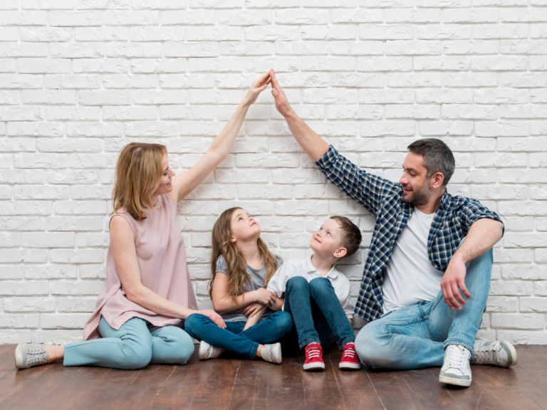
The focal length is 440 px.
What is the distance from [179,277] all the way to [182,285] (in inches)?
1.8

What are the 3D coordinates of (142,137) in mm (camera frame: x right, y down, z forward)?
(-768, -397, 2555)

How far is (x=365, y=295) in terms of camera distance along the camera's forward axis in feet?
7.73

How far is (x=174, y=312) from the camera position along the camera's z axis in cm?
224

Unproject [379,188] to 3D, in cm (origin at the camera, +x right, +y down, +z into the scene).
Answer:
(58, -9, 241)

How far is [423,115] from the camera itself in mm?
2525

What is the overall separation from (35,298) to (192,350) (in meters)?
1.07

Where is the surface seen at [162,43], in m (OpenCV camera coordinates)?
(-0.64, -0.93, 2.53)

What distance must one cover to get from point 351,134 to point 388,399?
144 centimetres

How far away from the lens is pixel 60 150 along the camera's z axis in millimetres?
2553

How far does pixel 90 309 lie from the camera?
2543 mm

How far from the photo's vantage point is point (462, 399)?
1.67m

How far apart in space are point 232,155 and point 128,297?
972 mm

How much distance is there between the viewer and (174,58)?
2535mm

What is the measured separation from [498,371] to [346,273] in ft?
2.92

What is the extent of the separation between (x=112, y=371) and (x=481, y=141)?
2.31m

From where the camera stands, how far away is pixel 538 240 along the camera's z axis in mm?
2494

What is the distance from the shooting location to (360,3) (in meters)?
2.50
